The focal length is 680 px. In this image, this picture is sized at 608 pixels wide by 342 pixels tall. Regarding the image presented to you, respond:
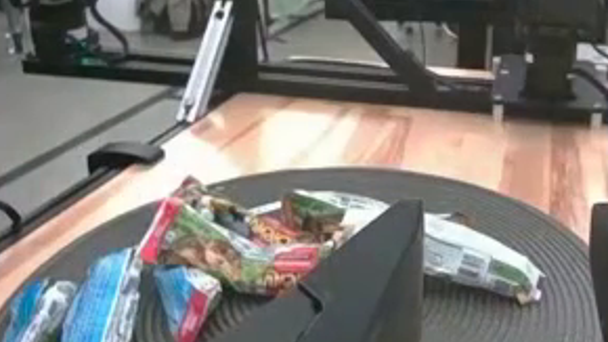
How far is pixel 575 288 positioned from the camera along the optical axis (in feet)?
1.39

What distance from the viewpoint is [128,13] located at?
4523mm

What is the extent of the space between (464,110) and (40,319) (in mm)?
502

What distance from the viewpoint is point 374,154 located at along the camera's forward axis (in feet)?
2.12

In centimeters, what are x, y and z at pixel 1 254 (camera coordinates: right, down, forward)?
(-19.5, 5.3, 50.5)

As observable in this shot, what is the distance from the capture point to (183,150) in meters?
0.67

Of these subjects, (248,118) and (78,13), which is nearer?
(248,118)

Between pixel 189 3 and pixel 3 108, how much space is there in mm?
1737

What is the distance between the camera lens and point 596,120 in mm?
701

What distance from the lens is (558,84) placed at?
72.5cm

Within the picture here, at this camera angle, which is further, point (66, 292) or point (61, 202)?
point (61, 202)

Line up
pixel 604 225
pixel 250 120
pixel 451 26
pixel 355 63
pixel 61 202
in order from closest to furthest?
pixel 604 225
pixel 61 202
pixel 250 120
pixel 355 63
pixel 451 26

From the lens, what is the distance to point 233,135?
70.2 cm

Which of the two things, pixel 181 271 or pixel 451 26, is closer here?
pixel 181 271

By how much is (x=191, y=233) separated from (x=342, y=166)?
0.647 feet

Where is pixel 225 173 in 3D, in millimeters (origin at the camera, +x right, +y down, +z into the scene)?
(-64, 1, 615)

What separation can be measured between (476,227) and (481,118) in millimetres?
259

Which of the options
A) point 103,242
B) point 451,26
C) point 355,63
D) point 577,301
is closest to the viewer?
point 577,301

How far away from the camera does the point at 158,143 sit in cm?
67.5

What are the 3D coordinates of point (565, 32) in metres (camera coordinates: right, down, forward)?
(0.281, -0.149, 0.693)

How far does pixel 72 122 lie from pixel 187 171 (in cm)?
253.1

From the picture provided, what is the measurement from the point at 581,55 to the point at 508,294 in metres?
0.49

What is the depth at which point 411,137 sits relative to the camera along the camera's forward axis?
68.4 centimetres
